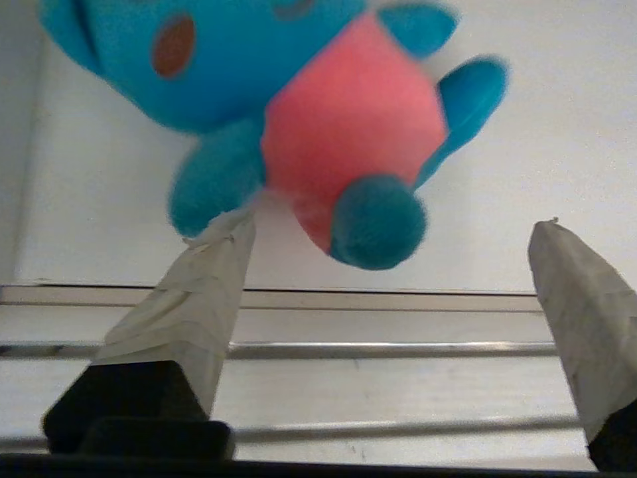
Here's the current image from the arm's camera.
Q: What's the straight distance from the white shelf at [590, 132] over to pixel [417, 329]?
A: 15.2 cm
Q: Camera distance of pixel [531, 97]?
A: 23.4 cm
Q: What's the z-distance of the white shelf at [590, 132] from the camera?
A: 23.6 cm
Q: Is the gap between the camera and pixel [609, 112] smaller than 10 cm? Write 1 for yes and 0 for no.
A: 0
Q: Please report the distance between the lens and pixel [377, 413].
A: 21.4 cm
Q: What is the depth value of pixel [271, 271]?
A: 21.0 cm
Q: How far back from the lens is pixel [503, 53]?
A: 23.6 cm
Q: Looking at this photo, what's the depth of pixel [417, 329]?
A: 21.8 cm
